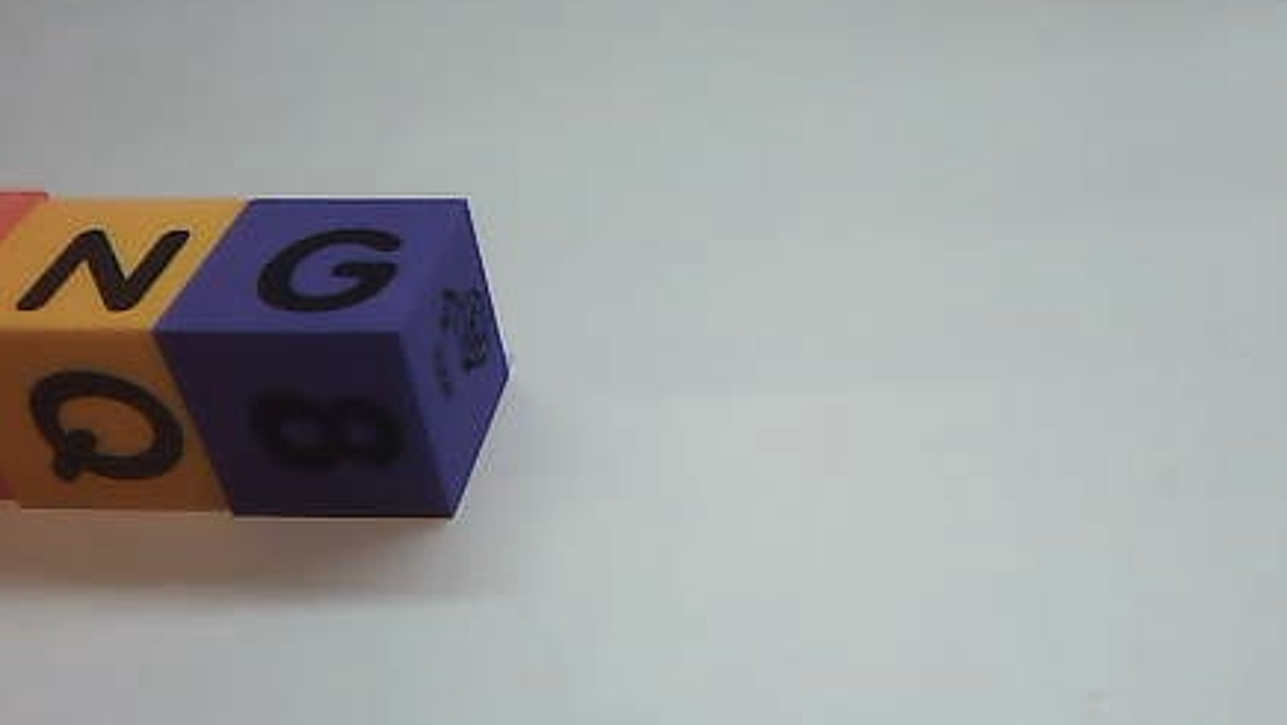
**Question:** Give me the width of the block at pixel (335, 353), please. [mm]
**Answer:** About 74 millimeters.

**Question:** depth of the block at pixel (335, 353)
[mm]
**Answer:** About 267 millimeters.

